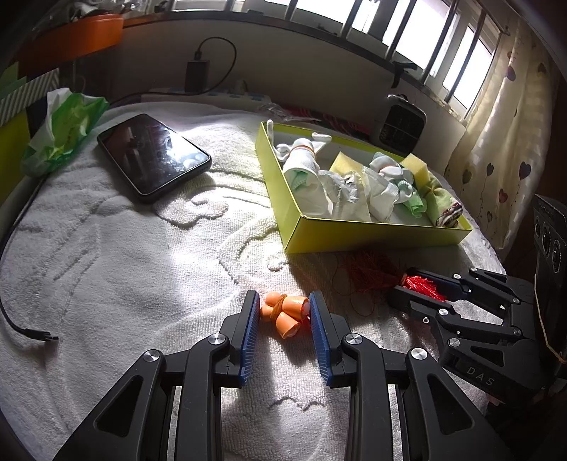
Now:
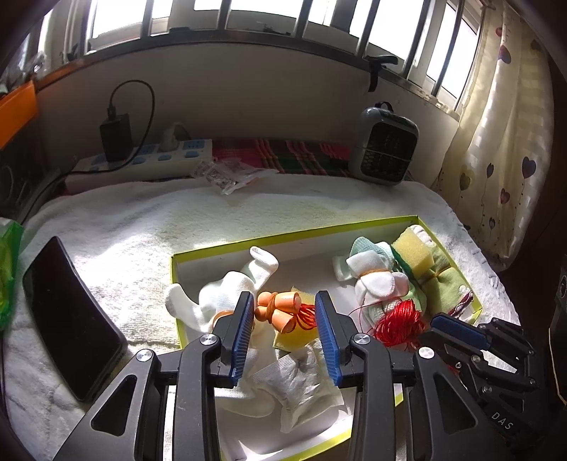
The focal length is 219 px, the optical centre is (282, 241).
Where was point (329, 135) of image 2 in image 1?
[356, 117]
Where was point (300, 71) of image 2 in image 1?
[341, 63]
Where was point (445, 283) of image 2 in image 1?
[439, 196]
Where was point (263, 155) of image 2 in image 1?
[305, 116]
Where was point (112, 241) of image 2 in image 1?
[196, 126]
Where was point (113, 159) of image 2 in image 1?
[190, 90]
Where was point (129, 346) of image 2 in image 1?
[208, 171]
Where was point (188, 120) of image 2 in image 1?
[249, 81]
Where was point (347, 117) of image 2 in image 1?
[372, 105]
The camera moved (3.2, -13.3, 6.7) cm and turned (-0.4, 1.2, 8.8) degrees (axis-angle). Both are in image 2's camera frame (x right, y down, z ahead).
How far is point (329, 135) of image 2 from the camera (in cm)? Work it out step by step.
Same point in image 1: (356, 117)
Lens distortion: too large to triangulate
Depth by eye ~ 43.9 cm
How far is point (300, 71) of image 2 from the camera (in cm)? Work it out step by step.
Same point in image 1: (341, 63)
Lens distortion: too large to triangulate
Depth by eye ~ 31.7 cm
